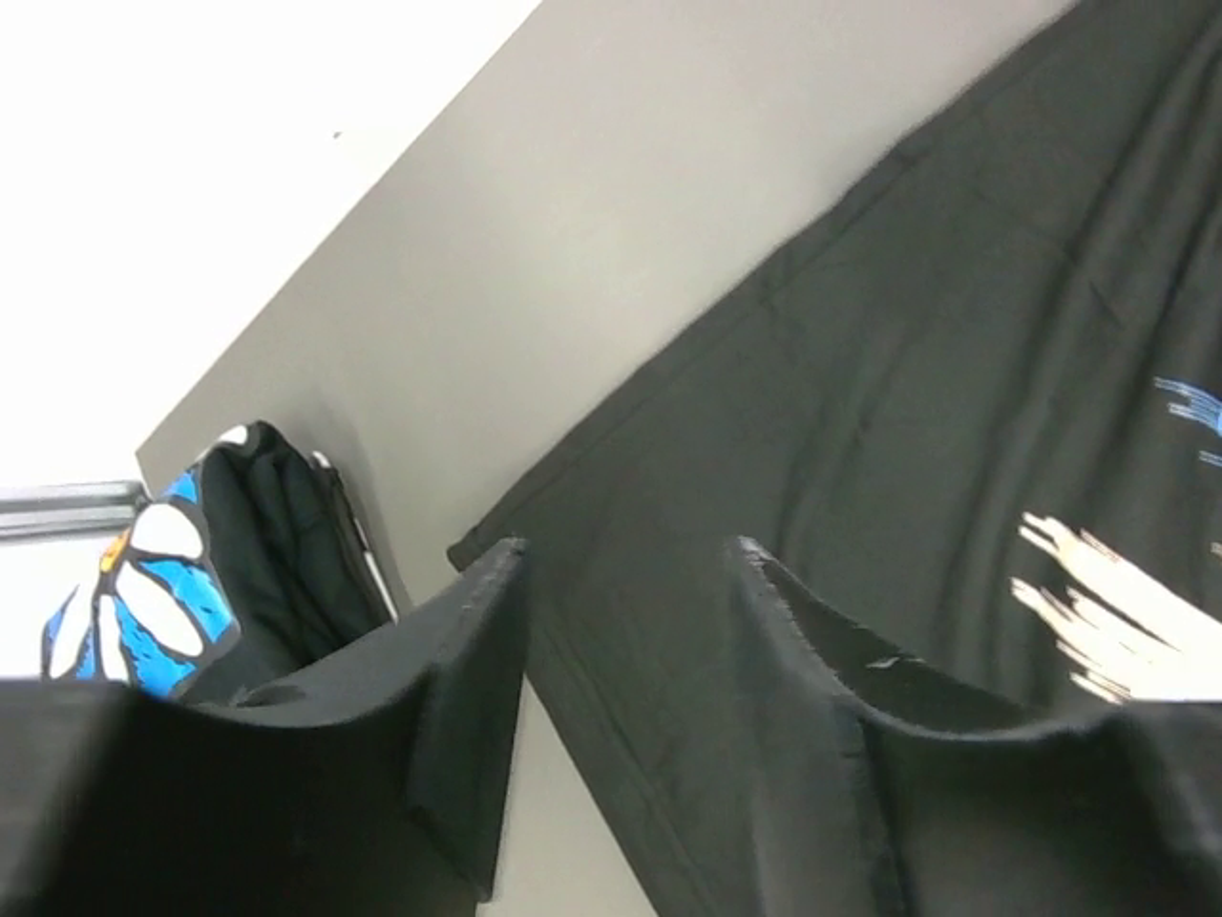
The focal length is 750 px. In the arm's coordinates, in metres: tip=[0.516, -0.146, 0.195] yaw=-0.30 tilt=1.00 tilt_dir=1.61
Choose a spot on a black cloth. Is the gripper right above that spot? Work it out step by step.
Black cloth: at (974, 358)
Spot straight below the gripper: (824, 525)
Error right in the picture ≈ 0.055 m
Error up in the picture ≈ 0.061 m
Picture right, in the arm's axes = (cos(yaw), sin(yaw)) = (cos(-0.30), sin(-0.30)) = (0.955, -0.296)
Picture up, in the arm's axes = (-sin(yaw), cos(yaw)) = (0.296, 0.955)
Move = error right × picture right + error up × picture up = 0.055 × (0.955, -0.296) + 0.061 × (0.296, 0.955) = (0.071, 0.042) m
New position = tip + move = (0.516, -0.146) + (0.071, 0.042) = (0.587, -0.104) m
Distance to move = √(0.071² + 0.042²) = 0.082 m
Lined up (within 0.02 m)? 0.082 ≥ 0.02, so no
